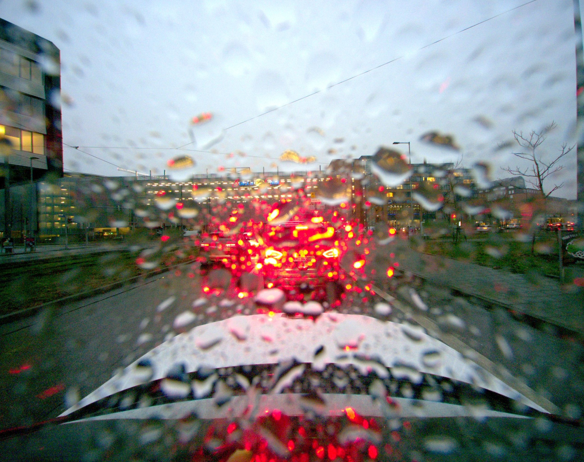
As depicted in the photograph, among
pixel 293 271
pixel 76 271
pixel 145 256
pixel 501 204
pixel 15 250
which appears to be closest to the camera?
pixel 293 271

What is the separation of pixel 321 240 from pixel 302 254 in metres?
0.53

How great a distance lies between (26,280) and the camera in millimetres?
7065

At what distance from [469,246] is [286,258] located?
13904 mm

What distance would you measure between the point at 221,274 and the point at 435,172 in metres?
15.0

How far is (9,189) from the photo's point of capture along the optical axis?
19.0m

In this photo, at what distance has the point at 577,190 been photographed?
16.4ft

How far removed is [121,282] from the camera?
6.42 meters

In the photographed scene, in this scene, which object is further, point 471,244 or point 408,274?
point 471,244

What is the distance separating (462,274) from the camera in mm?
6432

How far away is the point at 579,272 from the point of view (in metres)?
5.03

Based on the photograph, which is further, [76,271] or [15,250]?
[15,250]

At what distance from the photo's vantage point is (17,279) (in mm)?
7098

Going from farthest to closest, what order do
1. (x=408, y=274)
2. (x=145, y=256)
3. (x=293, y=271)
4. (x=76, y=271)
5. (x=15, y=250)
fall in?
1. (x=15, y=250)
2. (x=145, y=256)
3. (x=76, y=271)
4. (x=408, y=274)
5. (x=293, y=271)

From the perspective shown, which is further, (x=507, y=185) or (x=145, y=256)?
(x=145, y=256)

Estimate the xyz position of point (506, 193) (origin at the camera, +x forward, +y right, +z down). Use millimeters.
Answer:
(31346, 30224, -5055)

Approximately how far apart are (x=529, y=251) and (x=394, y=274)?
7.55 m

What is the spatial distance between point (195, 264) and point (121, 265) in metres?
3.19

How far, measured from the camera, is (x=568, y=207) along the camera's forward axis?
16.5 feet

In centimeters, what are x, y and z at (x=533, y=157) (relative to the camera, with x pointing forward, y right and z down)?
(827, 897, -268)

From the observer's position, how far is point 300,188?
2714cm

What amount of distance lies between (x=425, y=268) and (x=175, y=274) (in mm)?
8986

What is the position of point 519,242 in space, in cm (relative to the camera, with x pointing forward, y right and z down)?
(1388, 1418, 83)
